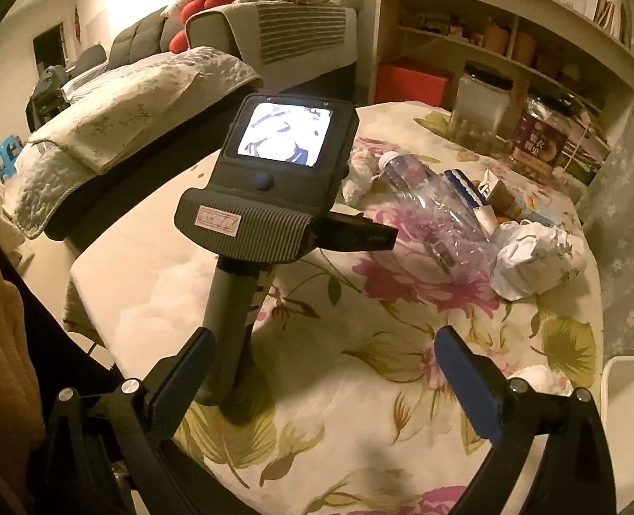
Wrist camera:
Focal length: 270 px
depth of the spot at [202, 465]
[1] 6.5 cm
[2] 13.9 cm
[2] 13.9 cm
How much farther from the viewer is the spot at [302, 303] than the spot at [189, 466]?
[1] 8.8 cm
[2] 4.8 cm
[3] 2.6 cm
[1] 8.8 cm
What distance is the spot at [213, 115] from the camera at?
[1] 17.5 cm
[2] 52.2 cm
[3] 10.1 cm
[4] 30.2 cm
[2] 52.2 cm
Less than 10 cm from the camera: is that where the spot at [277, 117] is?
[1] Yes
[2] No
[2] No
What's the depth of the spot at [541, 134] in this frame?
[1] 29.6 cm
[2] 18.9 cm
[3] 12.1 cm
[4] 46.3 cm
[1] 29.6 cm
